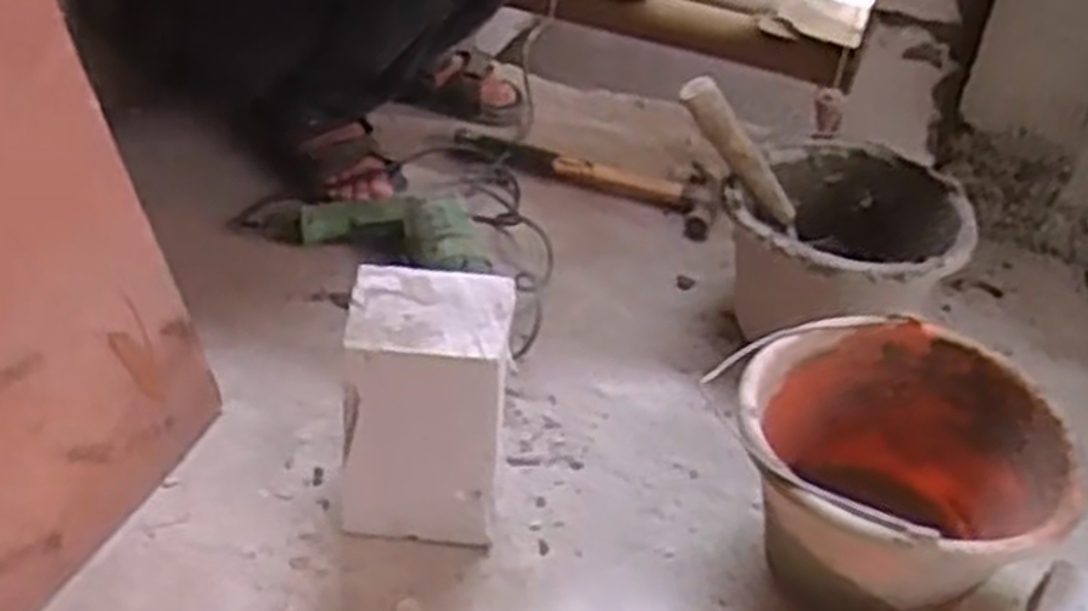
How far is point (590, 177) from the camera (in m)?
1.341
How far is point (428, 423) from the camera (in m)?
0.839
